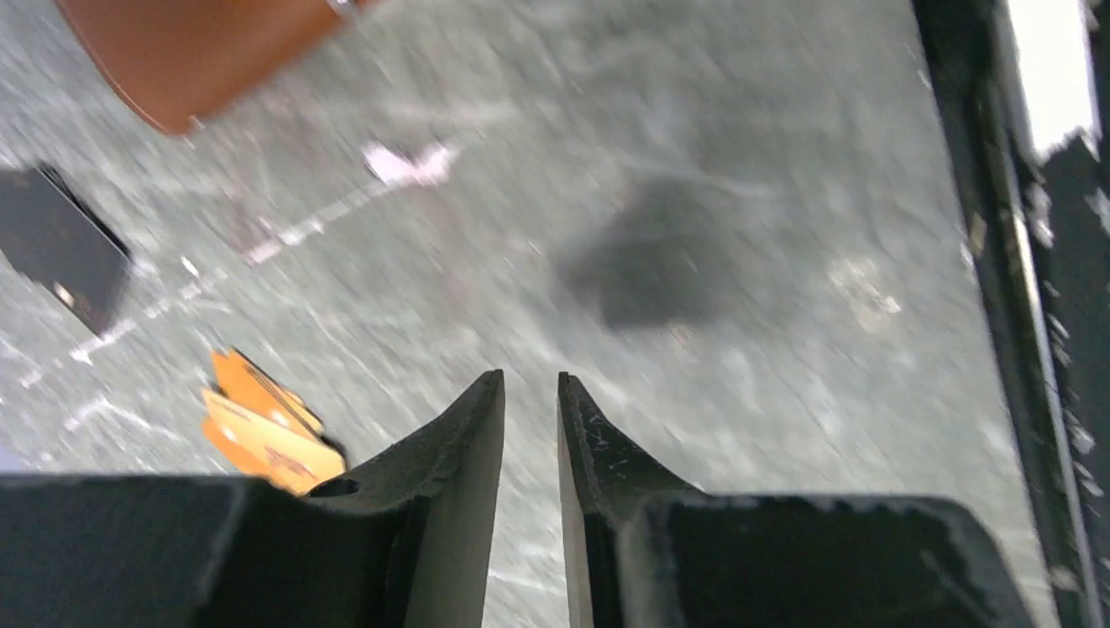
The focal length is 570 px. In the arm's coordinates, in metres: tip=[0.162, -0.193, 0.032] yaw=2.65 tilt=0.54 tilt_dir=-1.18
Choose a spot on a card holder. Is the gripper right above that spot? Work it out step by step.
Card holder: at (63, 249)
Going straight down, the gripper lands at: (569, 336)
Offset right in the image ≈ -0.253 m
Offset up in the image ≈ -0.019 m, after correcting for the viewing angle (in raw pixels, the point is above the landing spot)
Image right, in the arm's axes = (cos(yaw), sin(yaw)) = (cos(2.65), sin(2.65)) = (-0.882, 0.472)
Image up, in the arm's axes = (-sin(yaw), cos(yaw)) = (-0.472, -0.882)
Move = offset right × image right + offset up × image up = -0.253 × (-0.882, 0.472) + (-0.019) × (-0.472, -0.882) = (0.232, -0.103) m
Goal = tip + move = (0.162, -0.193) + (0.232, -0.103) = (0.394, -0.296) m
Length of the move = √(0.232² + (-0.103)²) = 0.254 m
Lined up (within 0.02 m)? 0.254 ≥ 0.02, so no
